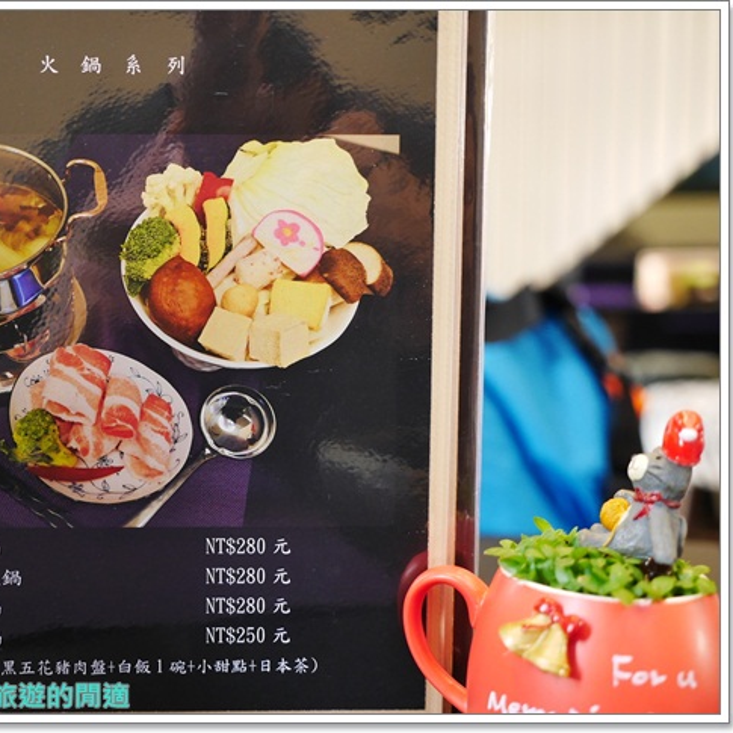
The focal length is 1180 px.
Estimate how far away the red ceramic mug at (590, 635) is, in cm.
40.9
